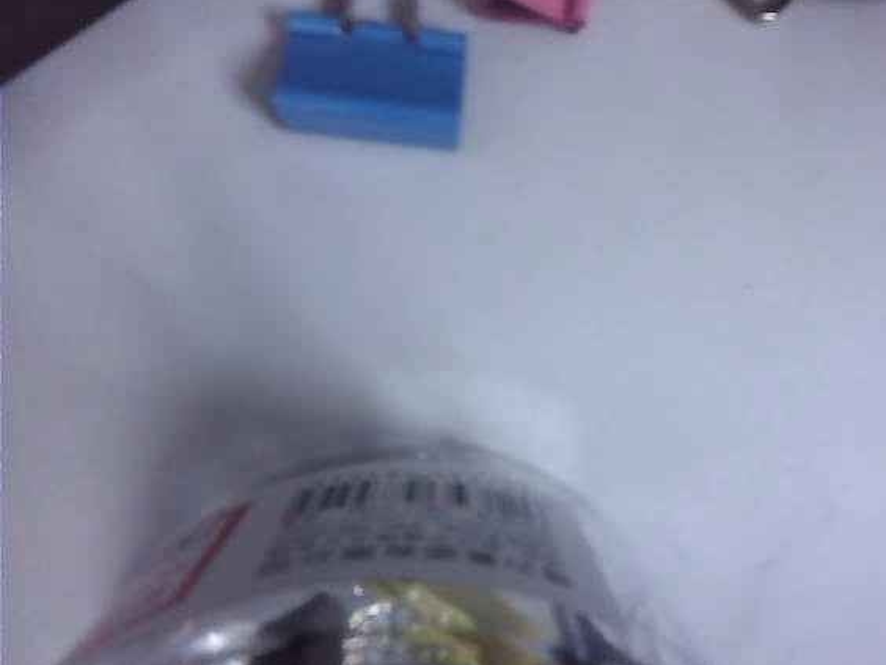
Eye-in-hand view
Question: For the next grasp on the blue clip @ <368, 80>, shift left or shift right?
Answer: Left

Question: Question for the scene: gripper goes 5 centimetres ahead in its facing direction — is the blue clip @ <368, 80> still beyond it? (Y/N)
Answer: N

